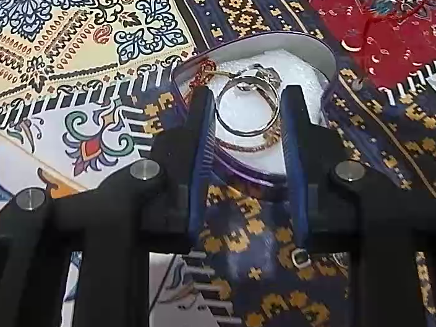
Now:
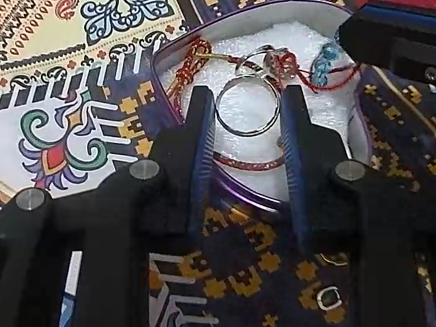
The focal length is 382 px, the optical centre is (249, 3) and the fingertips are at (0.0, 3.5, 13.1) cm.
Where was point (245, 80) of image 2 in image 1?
[241, 90]
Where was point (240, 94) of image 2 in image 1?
[236, 101]
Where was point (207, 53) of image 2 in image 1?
[213, 70]
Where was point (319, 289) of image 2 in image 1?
[293, 249]
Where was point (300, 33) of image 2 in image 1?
[285, 58]
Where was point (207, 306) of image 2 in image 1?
[206, 259]
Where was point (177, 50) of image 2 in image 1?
[190, 68]
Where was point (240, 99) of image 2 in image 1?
[237, 105]
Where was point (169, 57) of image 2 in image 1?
[183, 73]
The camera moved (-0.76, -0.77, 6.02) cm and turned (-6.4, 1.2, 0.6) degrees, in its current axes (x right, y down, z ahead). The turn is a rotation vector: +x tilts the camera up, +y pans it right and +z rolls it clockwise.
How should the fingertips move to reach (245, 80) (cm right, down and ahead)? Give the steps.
Match in image 1: (241, 90)
Lens distortion: small
Corrected for the turn = (241, 90) rotated by (6.4, -1.2, -0.6) degrees = (234, 46)
Shift in y = 46 - 80 = -34 px
Pixels from centre = 46 - 3 = 43 px
Depth = (focal length * move down - pixels from centre * move ahead) / shift = (382 * (-0.77) - 43 * 6.02) / (-34) = (-294.14 - 258.86) / (-34) = -553 / (-34) = 16.3 cm
Right of the camera = (x - centre x) * depth / focal length = (245 - 249) * 16.3 / 382 = -0.2 cm
Down from the camera = (y - centre y) * depth / focal length = (80 - 3) * 16.3 / 382 = 3.3 cm
Offset = (right, down, depth) - fingertips = (-0.2, 3.3, 16.3) - (0.0, 3.5, 13.1) = (-0.2, -0.2, 3.2) cm
If I closed now, would that point be between the fingertips? no
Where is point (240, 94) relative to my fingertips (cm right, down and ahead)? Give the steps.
Match in image 1: (236, 101)
Lens distortion: small
Corrected for the turn = (236, 101) rotated by (6.4, -1.2, -0.6) degrees = (229, 57)
Shift in y = 57 - 94 = -37 px
Pixels from centre = 57 - 3 = 54 px
Depth = (focal length * move down - pixels from centre * move ahead) / shift = (382 * (-0.77) - 54 * 6.02) / (-37) = (-294.14 - 325.08) / (-37) = -619.22 / (-37) = 16.7 cm
Right of the camera = (x - centre x) * depth / focal length = (240 - 249) * 16.7 / 382 = -0.4 cm
Down from the camera = (y - centre y) * depth / focal length = (94 - 3) * 16.7 / 382 = 4.0 cm
Offset = (right, down, depth) - fingertips = (-0.4, 4.0, 16.7) - (0.0, 3.5, 13.1) = (-0.4, 0.5, 3.6) cm
If I closed now, would that point be between the fingertips? no
